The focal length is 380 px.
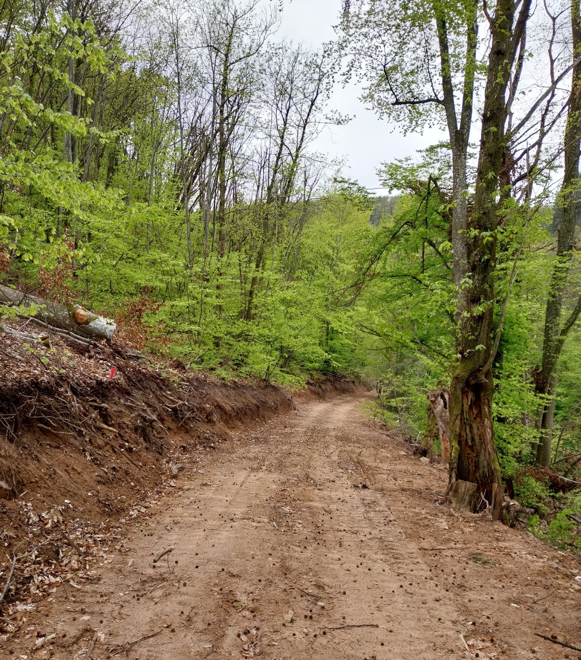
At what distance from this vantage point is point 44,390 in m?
5.44

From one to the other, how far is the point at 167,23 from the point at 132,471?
47.5 ft

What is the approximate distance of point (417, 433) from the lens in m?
17.2

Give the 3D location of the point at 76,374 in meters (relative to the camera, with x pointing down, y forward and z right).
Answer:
(0.76, 6.50, -3.64)

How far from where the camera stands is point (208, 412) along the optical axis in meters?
10.5

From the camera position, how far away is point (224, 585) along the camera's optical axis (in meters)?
3.60

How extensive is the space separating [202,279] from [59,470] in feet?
28.8

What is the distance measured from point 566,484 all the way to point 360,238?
8672 mm

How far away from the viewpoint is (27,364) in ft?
18.6

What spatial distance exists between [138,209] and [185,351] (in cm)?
425

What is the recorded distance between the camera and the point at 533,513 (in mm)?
7812

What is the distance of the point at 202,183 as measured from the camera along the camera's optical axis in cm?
1473

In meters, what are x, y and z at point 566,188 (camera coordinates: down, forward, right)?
(-3.41, 9.20, 6.63)

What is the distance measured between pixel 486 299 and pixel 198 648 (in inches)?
224

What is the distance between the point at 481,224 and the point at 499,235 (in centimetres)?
88

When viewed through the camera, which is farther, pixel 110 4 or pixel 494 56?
pixel 110 4

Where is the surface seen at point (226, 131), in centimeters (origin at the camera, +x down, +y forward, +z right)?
(-727, 1400, -234)

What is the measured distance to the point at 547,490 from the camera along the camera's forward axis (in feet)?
31.5

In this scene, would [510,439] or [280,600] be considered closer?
[280,600]

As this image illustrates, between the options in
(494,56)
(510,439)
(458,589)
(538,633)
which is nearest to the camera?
(538,633)

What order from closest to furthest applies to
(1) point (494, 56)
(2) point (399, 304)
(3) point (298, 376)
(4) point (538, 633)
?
(4) point (538, 633)
(1) point (494, 56)
(2) point (399, 304)
(3) point (298, 376)

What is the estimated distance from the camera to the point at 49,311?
24.9 feet
